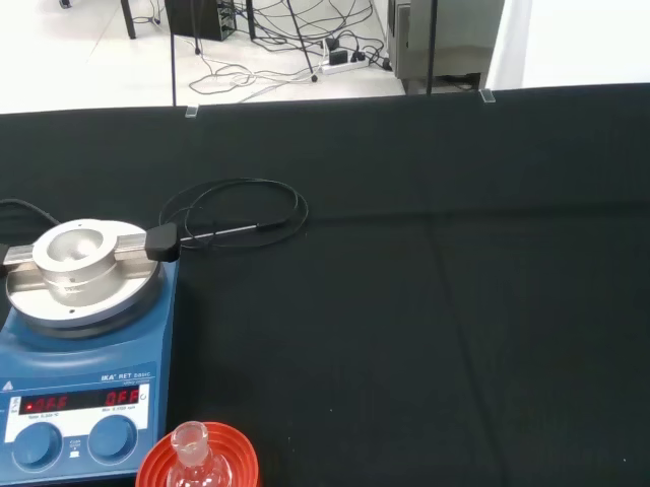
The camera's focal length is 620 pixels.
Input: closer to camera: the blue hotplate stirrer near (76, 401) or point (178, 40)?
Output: the blue hotplate stirrer near (76, 401)
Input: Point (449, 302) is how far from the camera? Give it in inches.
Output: approx. 26.8 inches
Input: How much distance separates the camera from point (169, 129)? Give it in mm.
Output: approx. 974 millimeters
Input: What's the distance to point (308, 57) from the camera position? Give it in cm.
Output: approx. 283.3 centimeters
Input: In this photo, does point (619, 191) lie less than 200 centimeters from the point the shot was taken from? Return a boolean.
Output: true
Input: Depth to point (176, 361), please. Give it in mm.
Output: approx. 625 millimeters
